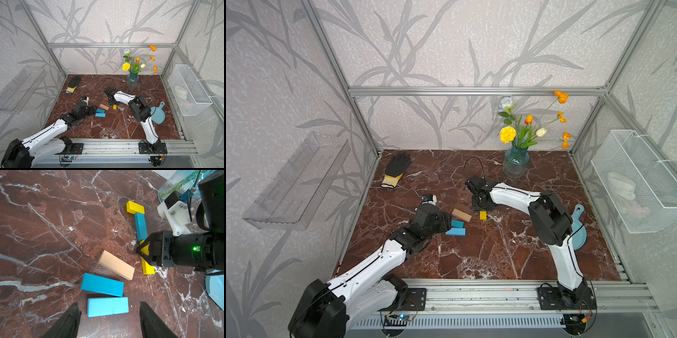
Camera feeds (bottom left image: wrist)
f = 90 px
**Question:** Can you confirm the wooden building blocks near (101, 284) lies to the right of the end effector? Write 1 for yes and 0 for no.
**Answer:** 0

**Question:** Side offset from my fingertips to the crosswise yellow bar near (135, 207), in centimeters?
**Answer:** About 8.5 cm right.

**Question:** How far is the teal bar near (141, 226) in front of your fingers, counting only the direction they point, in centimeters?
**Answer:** 22.9 cm forward.

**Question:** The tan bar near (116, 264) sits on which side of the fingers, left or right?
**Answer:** The tan bar near (116, 264)? right.

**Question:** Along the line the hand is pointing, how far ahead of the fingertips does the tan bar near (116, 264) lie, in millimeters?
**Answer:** Looks like 122 mm.

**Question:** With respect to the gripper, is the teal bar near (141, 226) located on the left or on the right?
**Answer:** Right, I think.

